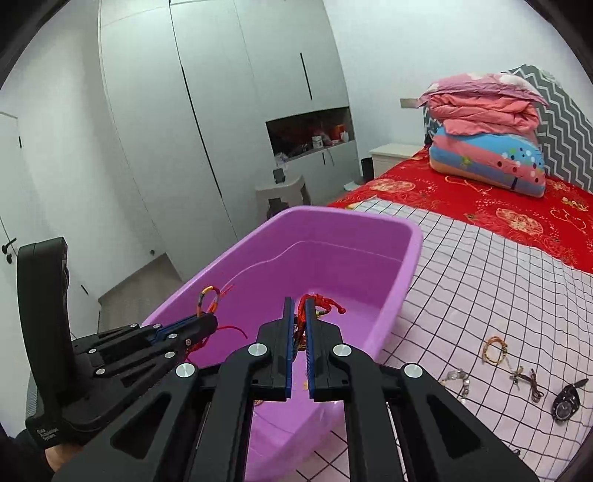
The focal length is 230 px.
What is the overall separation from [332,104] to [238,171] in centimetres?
114.6

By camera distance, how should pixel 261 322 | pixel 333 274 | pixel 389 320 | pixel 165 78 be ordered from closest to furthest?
pixel 389 320 < pixel 261 322 < pixel 333 274 < pixel 165 78

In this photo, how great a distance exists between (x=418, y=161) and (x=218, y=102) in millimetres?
1338

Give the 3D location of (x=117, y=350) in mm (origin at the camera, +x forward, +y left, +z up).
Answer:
(121, 137, -75)

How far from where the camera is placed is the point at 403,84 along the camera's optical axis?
1.402 meters

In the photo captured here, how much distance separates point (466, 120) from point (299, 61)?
4.820 ft

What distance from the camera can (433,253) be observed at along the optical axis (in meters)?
0.499

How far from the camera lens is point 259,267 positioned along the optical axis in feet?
1.259

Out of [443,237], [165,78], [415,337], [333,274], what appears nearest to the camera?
[415,337]

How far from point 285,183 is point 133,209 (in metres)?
1.366

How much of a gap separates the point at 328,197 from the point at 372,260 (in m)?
1.921

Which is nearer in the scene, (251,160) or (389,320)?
(389,320)

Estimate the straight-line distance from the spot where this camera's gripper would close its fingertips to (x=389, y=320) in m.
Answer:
0.096

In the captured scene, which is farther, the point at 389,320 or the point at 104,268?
the point at 104,268

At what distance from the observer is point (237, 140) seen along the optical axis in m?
1.423

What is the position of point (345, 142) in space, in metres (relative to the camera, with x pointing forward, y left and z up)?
(2.090, -0.483, 1.116)

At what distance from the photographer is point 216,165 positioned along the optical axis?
1404 mm

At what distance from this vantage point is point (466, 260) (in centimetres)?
44.9

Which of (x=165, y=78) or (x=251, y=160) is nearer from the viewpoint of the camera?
(x=165, y=78)

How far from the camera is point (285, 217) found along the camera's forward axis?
40.6cm

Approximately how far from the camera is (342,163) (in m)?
2.155

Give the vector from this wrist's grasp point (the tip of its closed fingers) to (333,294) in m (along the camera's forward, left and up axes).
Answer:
(0.331, -0.072, -0.049)

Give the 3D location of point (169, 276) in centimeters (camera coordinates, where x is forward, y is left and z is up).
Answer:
(166.8, 106.3, -19.2)

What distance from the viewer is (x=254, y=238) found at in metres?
0.367

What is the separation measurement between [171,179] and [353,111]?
6.052 feet

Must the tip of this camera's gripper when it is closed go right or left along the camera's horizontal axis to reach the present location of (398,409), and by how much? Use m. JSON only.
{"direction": "right", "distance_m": 0.033}

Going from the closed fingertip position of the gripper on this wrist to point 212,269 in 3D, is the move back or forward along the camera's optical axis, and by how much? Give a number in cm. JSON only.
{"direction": "forward", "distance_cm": 18.4}
